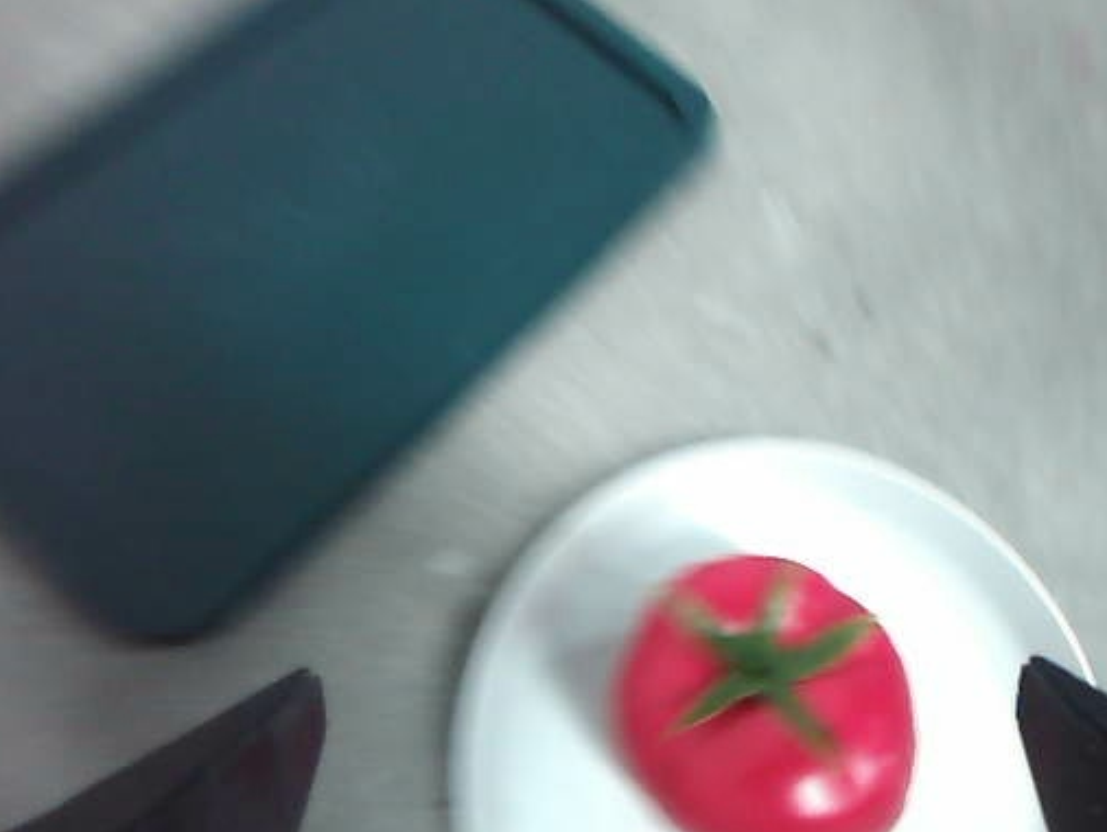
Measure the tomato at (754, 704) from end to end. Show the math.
Real size ~ 8.1 cm
Endpoints: (641, 619), (900, 814)
Size in pixels = sqrt((900 - 641)**2 + (814 - 619)**2) = 324 px
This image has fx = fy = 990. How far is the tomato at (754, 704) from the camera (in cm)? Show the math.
Depth = focal length * real size / size in pixels = 990 * 8.1 / 324 = 24.8 cm
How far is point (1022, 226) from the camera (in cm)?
37.9
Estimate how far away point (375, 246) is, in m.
0.335
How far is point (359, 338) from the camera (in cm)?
32.2
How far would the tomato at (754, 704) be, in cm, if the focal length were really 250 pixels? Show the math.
Depth = focal length * real size / size in pixels = 250 * 8.1 / 324 = 6.2 cm
